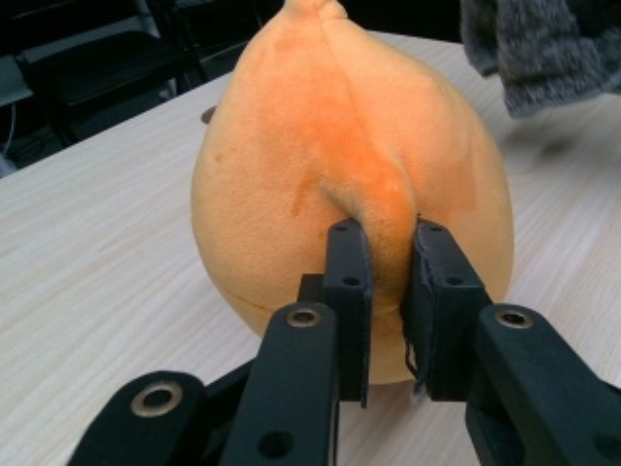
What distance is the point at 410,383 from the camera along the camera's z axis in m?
0.177

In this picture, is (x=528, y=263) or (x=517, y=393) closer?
(x=517, y=393)

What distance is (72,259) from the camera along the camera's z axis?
283 mm

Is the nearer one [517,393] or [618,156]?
[517,393]

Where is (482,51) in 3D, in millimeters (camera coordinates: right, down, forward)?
(118, -124, 278)

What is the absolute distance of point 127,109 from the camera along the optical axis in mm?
1366

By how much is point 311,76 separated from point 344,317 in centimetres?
6.0

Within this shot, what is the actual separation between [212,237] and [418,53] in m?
0.420

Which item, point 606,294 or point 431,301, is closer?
point 431,301

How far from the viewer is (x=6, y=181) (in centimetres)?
38.1

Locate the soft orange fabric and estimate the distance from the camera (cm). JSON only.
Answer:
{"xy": [385, 228], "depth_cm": 9.4}

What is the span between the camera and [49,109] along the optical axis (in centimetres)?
126.3

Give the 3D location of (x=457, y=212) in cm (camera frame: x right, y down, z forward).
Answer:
(4.0, -0.6, 11.3)

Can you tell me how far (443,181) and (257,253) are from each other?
2.06 inches

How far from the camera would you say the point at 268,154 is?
106 millimetres

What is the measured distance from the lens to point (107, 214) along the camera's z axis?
0.315m

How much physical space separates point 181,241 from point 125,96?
1.134 m

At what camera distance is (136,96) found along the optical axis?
127.0cm
